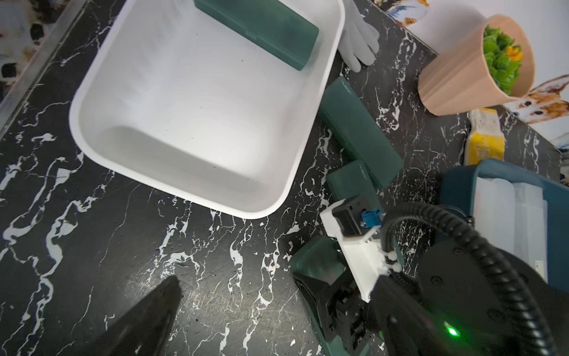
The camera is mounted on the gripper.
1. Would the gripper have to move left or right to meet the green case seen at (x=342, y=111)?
Right!
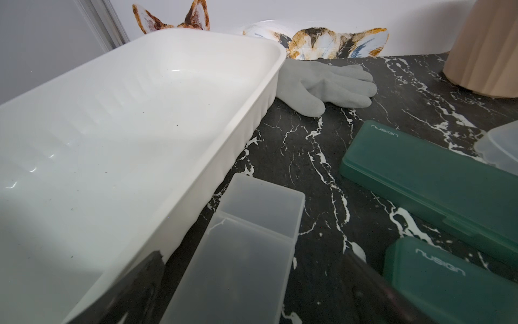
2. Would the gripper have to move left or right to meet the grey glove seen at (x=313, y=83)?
Right!
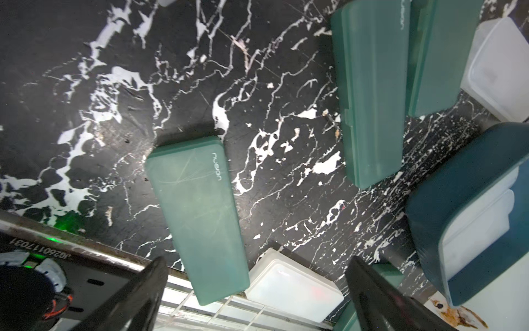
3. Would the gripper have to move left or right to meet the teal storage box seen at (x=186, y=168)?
Left!
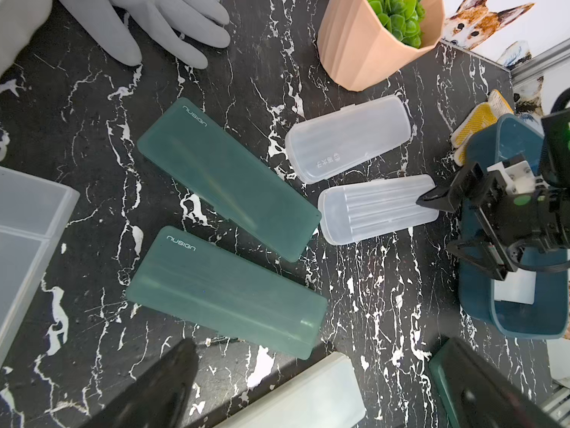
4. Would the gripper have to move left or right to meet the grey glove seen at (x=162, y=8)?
Left!
